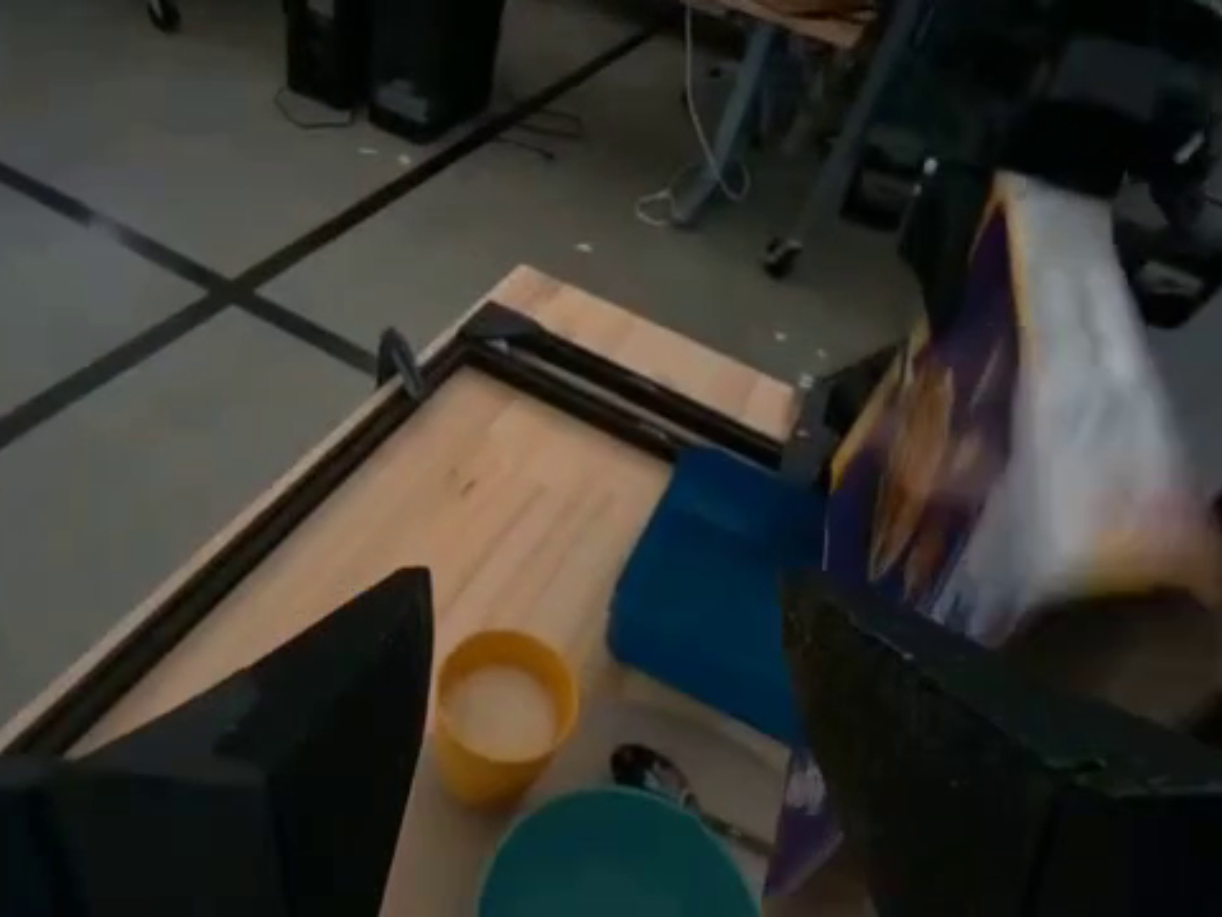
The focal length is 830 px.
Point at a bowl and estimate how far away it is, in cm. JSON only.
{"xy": [614, 854], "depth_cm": 46.6}
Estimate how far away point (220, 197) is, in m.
2.477
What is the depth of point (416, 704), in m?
0.099
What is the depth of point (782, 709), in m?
0.552
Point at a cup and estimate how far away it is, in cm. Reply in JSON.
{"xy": [500, 714], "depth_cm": 46.7}
